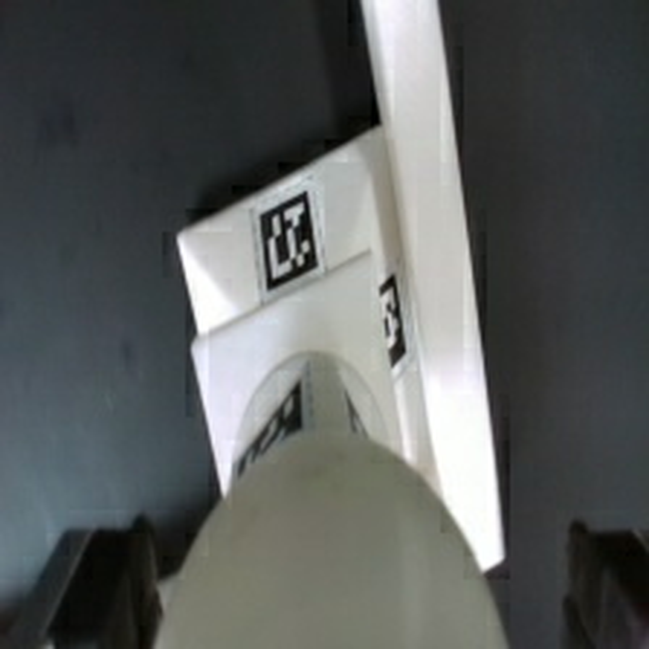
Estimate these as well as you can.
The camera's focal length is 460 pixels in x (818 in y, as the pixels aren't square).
what's the real distance the spot at pixel (259,143) to the spot at pixel (68,68)
Roughly 0.076 metres.

Camera distance of the spot at pixel (572,198)?
Roughly 0.193 metres.

What is the depth value of the spot at pixel (392,233)?
Roughly 0.180 metres.

the depth at the spot at pixel (259,143)?
Roughly 0.186 metres.

What's the distance from my viewpoint to the spot at pixel (583,143)?
Roughly 0.189 metres.

